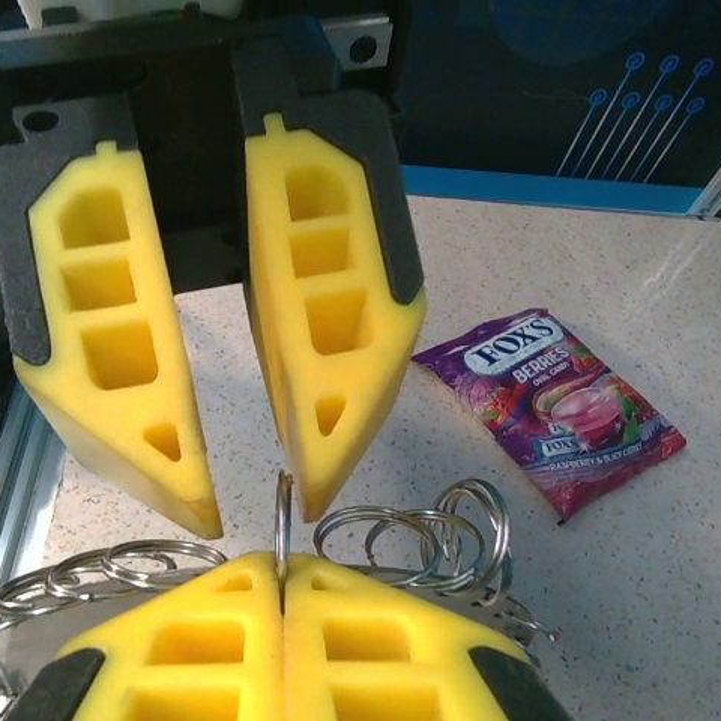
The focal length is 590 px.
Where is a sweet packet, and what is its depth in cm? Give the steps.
Position in the image: (565, 416)
Opposite edges: (481, 325), (625, 482)
Size in pixels = sqrt((625 - 481)^2 + (482 - 325)^2) = 213 px
True size ≈ 16.1 cm
Distance = focal length * true size / size in pixels = 590 * 16.1 / 213 = 44.6 cm
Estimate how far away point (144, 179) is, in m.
0.100
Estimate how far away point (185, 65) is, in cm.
11.0
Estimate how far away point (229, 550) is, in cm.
36.6
